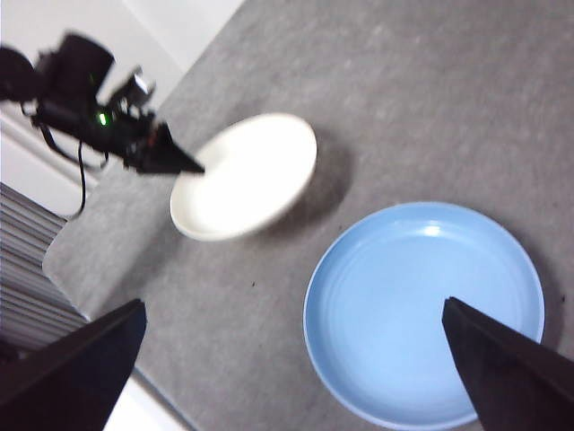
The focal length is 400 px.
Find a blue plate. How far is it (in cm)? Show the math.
Position in the image: (421, 310)
Edge pixels: (342, 405), (495, 221)
Size in the image = √((495 − 342)² + (405 − 221)²) = 239 px
Physical size ≈ 19.8 cm
Distance = focal length × physical size ÷ size in the image = 400 × 19.8 ÷ 239 = 33.1 cm
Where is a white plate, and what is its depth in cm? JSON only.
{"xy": [247, 175], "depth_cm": 53.1}
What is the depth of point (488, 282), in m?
0.34
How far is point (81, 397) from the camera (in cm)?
9.2
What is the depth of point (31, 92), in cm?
40.0
